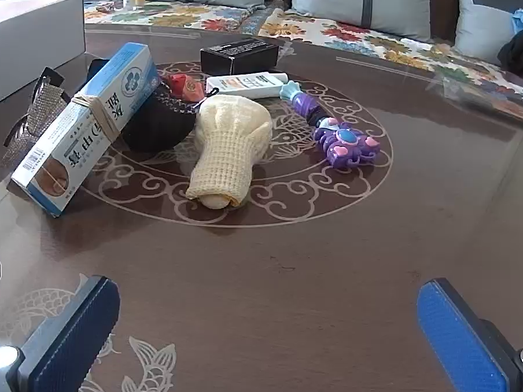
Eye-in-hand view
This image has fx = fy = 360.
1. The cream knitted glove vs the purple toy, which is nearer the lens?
the cream knitted glove
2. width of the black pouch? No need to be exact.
roughly 2in
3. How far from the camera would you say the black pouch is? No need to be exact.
roughly 11in
